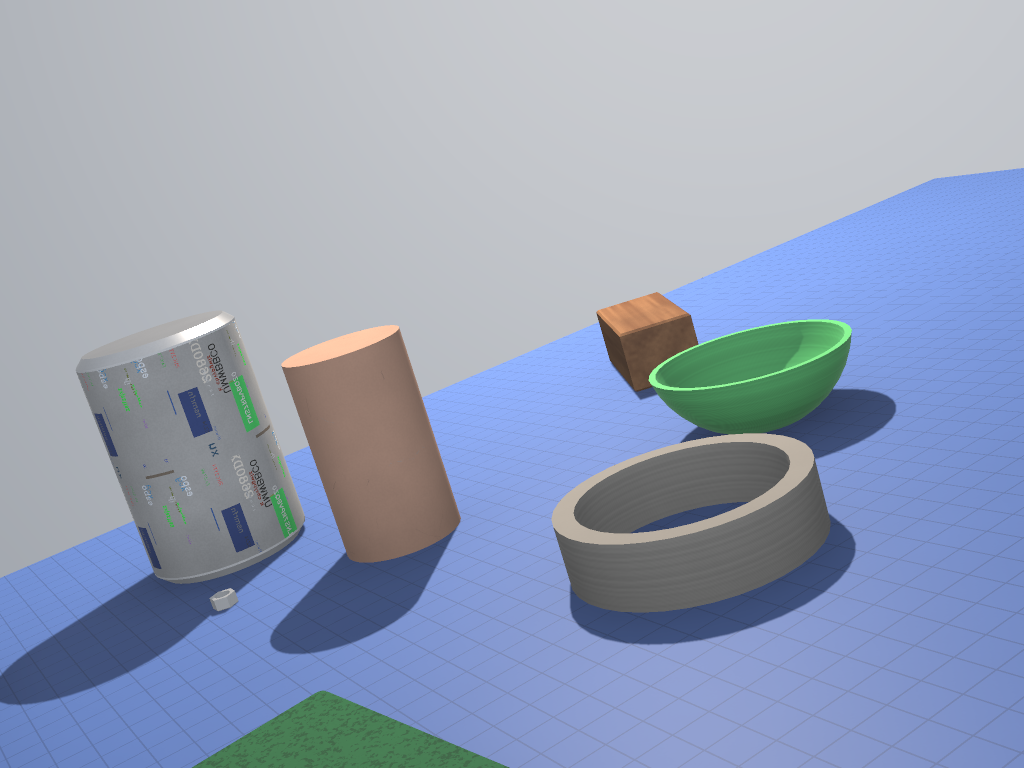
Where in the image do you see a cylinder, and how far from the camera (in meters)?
(372, 444), 0.498 meters

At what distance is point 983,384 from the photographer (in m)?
0.502

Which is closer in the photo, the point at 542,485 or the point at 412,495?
the point at 412,495

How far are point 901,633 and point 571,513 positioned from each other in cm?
12.9

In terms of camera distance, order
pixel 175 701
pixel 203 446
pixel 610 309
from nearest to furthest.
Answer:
pixel 175 701, pixel 203 446, pixel 610 309

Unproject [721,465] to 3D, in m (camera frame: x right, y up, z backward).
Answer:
(0.078, -0.030, -0.455)

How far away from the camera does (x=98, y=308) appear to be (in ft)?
10.870

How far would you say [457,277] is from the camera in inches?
119.08

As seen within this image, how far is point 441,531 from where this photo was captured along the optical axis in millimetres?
515

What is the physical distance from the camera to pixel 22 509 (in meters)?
3.582

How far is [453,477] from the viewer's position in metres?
0.596

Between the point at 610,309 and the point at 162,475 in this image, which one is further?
the point at 610,309

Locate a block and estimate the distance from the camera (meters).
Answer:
(645, 335), 0.641 meters

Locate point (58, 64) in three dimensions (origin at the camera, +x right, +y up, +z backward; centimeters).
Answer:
(-115.6, 81.4, -312.8)

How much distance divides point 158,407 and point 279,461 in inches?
2.57

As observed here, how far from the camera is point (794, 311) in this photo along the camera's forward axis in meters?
0.718

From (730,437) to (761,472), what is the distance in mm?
18

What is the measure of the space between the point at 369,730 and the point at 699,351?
1.030 ft

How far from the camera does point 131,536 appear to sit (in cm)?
66.8
